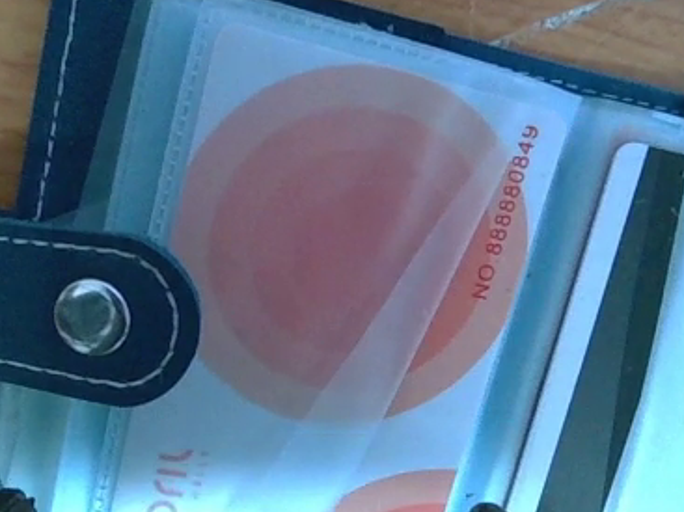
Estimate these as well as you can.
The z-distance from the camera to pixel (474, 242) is 0.11 metres.
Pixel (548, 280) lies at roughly 0.12 metres from the camera.
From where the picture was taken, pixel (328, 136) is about 0.10 metres away.
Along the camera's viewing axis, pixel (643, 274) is 0.12 metres out.
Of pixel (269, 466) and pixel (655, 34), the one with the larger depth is pixel (655, 34).
